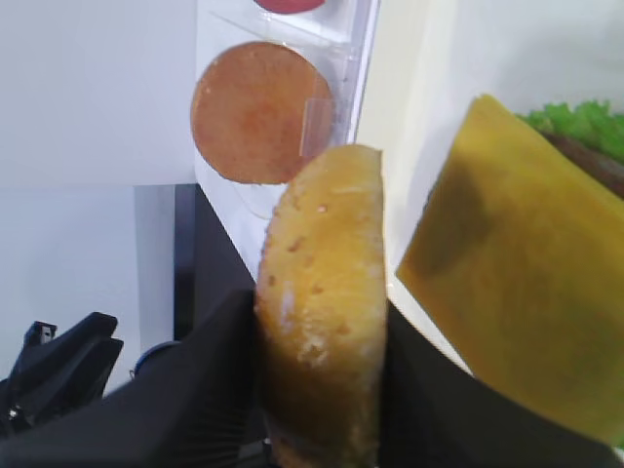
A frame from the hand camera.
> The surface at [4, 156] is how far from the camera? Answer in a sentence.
That's 26.8in.
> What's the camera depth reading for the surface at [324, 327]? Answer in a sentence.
It's about 3.4in away.
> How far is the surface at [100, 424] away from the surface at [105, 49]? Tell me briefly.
Straight line: 28.6in.
